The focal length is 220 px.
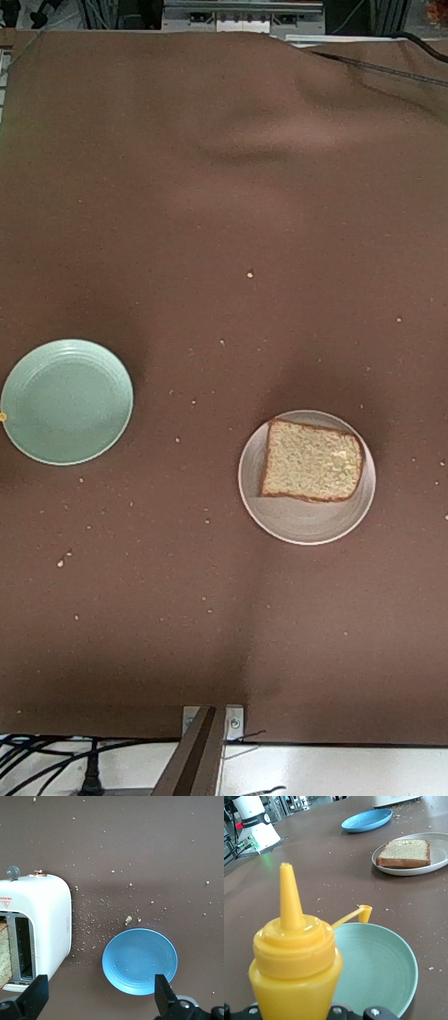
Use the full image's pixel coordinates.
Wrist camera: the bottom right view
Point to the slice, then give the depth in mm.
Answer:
(403, 853), 533 mm

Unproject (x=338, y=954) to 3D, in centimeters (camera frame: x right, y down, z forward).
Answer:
(0.1, 2.2, 10.5)

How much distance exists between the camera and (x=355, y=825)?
0.910 meters

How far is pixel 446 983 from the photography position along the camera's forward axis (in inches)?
11.09

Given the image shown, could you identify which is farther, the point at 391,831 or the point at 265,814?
the point at 265,814

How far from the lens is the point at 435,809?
0.822 m

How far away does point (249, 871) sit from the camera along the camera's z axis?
85.2 centimetres

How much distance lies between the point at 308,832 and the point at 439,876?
74.8 centimetres

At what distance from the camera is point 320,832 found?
39.74 inches

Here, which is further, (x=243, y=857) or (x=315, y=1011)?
(x=243, y=857)

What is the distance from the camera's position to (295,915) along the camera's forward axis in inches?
3.72

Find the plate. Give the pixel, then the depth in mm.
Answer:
[446, 846], 548 mm

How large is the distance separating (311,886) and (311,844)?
0.356 metres

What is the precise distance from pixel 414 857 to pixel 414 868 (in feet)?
0.080

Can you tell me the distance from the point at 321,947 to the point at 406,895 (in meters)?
0.390

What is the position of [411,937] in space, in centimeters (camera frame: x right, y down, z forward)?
(11.9, 4.7, 35.9)

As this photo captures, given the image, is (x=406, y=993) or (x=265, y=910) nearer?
(x=406, y=993)

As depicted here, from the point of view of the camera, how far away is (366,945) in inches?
14.08

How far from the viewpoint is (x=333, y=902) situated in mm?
503

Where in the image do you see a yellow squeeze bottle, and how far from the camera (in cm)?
(295, 969), 8.9 cm
